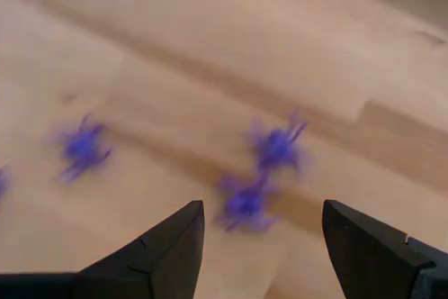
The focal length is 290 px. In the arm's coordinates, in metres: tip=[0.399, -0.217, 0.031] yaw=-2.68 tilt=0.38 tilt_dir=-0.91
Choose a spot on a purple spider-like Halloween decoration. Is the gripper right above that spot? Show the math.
Purple spider-like Halloween decoration: pixel (277, 152)
Where the gripper would land: (267, 200)
Error right in the picture ~ 0.004 m
Error up in the picture ~ 0.022 m
Picture right, in the arm's axes = (cos(yaw), sin(yaw)) = (cos(-2.68), sin(-2.68)) = (-0.895, -0.445)
Picture up, in the arm's axes = (-sin(yaw), cos(yaw)) = (0.445, -0.895)
Move = error right * picture right + error up * picture up = 0.004 * (-0.895, -0.445) + 0.022 * (0.445, -0.895) = (0.006, -0.021) m
Goal = tip + move = (0.399, -0.217) + (0.006, -0.021) = (0.405, -0.238) m
Distance to move = sqrt(0.006**2 + (-0.021)**2) = 0.022 m
Lined up (within 0.02 m)? 0.022 >= 0.02, so no
